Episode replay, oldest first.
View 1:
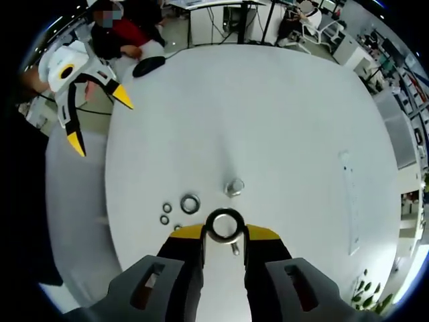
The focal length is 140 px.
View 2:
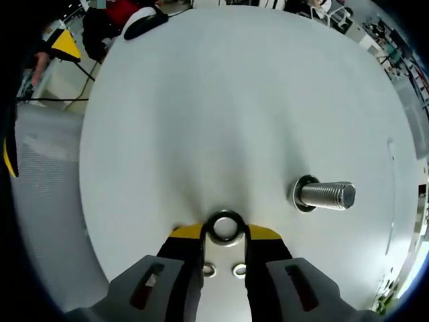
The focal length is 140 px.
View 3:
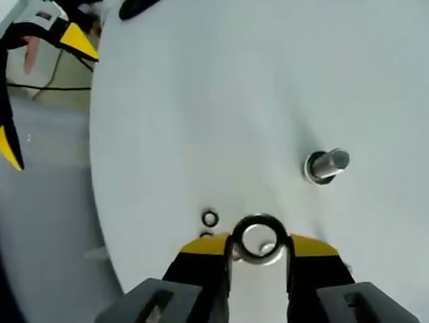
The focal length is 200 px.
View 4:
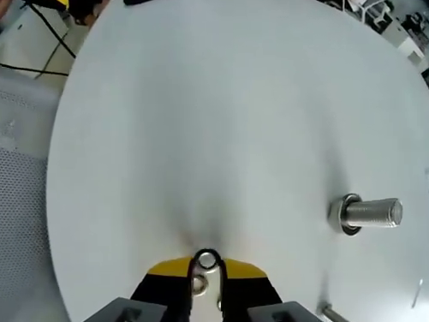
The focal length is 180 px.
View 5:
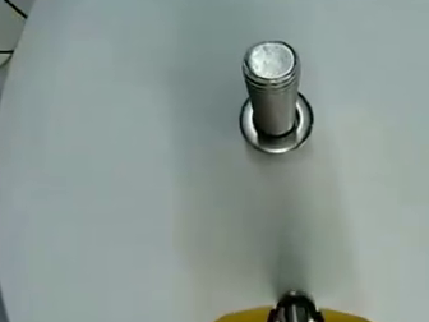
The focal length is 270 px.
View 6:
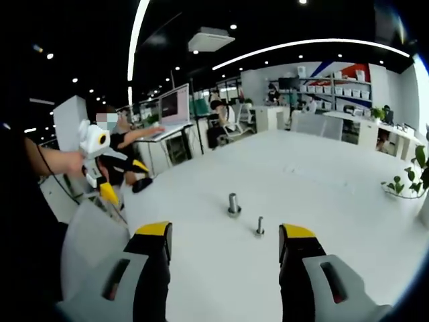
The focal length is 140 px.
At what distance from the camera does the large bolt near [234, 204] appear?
roughly 33.5 cm
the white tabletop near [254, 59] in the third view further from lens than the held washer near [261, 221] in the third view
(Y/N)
Y
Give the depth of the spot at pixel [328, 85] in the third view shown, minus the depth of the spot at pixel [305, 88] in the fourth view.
4.6 cm
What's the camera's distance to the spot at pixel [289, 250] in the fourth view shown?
roughly 11.9 cm
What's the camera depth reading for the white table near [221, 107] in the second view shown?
roughly 14.1 cm
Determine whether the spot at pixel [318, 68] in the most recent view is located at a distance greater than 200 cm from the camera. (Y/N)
Y
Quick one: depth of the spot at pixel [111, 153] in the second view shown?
roughly 13.6 cm
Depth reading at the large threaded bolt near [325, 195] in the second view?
roughly 7.7 cm
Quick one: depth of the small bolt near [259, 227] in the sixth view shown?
roughly 27.0 cm
